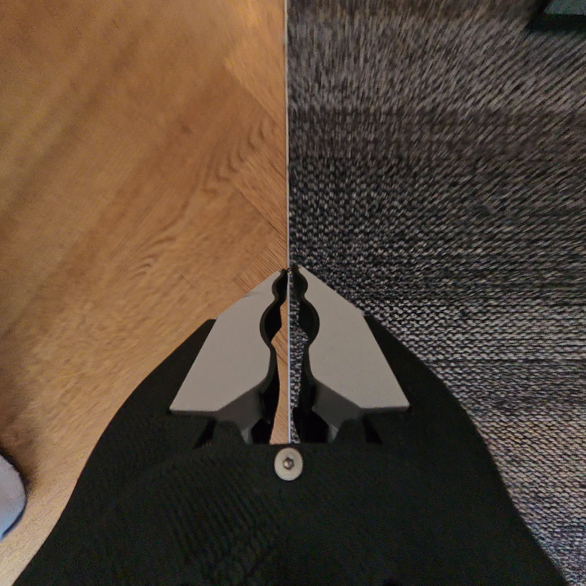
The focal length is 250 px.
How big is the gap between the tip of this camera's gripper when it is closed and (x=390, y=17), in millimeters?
243

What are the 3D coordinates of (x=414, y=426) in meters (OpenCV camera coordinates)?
(0.030, 0.033, 0.060)

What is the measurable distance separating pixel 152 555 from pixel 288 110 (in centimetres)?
27.0

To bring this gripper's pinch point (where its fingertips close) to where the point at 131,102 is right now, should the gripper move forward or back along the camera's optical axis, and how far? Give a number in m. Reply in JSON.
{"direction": "forward", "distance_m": 0.058}

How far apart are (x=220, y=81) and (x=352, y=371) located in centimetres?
25.6

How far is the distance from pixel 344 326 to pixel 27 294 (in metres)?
0.32

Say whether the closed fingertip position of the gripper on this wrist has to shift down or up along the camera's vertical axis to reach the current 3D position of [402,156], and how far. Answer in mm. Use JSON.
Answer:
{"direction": "up", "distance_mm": 114}

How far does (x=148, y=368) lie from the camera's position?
257 millimetres

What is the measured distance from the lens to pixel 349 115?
221 mm

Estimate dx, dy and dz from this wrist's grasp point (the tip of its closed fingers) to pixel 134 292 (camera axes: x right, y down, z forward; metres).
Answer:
(-0.154, 0.012, 0.088)

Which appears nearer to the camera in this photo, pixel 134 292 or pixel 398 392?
pixel 398 392

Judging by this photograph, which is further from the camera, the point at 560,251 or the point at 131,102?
the point at 560,251

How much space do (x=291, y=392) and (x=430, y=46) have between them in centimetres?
35.6

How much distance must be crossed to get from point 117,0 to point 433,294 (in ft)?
1.22

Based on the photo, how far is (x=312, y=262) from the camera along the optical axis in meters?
0.24

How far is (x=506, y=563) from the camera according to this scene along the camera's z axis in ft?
0.13

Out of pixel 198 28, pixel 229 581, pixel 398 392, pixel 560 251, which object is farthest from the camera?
pixel 560 251

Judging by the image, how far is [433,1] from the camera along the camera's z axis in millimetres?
206

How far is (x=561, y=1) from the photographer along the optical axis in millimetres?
200

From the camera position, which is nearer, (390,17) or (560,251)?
(390,17)

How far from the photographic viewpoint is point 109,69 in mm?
206

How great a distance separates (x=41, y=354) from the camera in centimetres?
25.3

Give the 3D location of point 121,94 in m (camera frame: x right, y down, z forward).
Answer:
(-0.146, -0.169, 0.210)

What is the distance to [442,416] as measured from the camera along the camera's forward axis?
0.205 feet

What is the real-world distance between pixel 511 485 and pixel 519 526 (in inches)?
14.51

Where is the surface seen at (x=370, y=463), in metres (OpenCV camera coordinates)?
(0.016, 0.035, 0.050)

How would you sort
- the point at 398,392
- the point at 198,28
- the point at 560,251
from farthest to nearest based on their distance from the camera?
the point at 560,251 → the point at 198,28 → the point at 398,392
